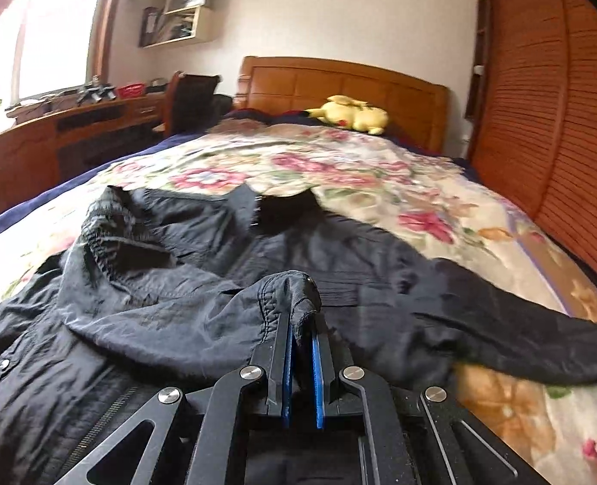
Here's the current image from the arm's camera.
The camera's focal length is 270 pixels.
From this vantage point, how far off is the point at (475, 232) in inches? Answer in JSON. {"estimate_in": 18.5}
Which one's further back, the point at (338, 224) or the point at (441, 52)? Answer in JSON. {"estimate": "point at (441, 52)"}
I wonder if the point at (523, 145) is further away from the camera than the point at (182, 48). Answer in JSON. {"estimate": false}
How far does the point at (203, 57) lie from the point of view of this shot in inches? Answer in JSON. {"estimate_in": 64.7}
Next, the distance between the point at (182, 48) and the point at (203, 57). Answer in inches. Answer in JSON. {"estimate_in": 9.5}
